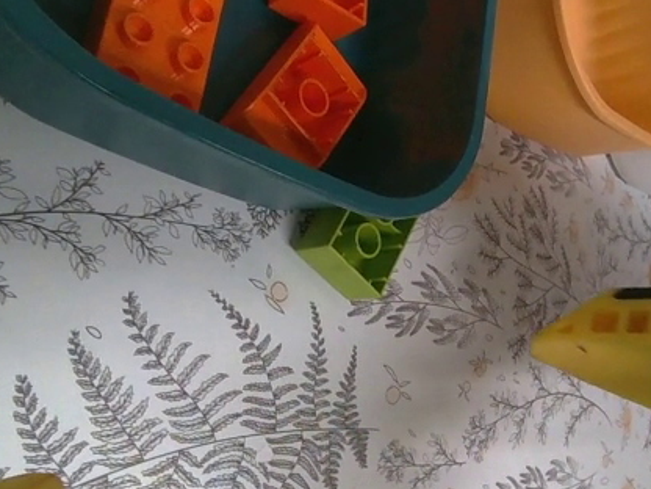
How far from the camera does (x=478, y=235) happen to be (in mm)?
310

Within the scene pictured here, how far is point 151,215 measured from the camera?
0.20 metres

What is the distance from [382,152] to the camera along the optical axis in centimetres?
22.6

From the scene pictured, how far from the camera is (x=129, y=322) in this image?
18.8 cm

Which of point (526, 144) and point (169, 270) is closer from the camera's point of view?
point (169, 270)

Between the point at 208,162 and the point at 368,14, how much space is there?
0.14 metres

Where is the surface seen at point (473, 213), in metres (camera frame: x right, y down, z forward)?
(0.076, -0.015, 0.309)

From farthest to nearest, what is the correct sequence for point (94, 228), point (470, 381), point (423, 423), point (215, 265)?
point (470, 381)
point (423, 423)
point (215, 265)
point (94, 228)

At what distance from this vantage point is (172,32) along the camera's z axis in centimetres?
18.2

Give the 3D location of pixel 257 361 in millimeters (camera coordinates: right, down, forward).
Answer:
(-24, 41, 216)

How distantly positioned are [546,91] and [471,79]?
74 millimetres

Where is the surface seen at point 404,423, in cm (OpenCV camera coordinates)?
(3.5, 7.8, 26.1)

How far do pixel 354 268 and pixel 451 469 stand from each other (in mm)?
123

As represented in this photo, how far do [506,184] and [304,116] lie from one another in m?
0.16

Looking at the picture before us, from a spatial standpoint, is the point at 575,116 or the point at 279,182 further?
the point at 575,116

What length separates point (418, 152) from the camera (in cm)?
21.3

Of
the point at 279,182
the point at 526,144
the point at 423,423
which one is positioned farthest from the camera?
the point at 526,144

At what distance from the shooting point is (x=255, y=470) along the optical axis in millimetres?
211

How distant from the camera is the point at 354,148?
237 mm

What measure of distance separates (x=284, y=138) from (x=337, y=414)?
0.11 meters

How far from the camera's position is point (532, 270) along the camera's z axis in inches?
13.43

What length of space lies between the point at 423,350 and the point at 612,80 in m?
0.24

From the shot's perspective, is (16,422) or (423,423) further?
(423,423)
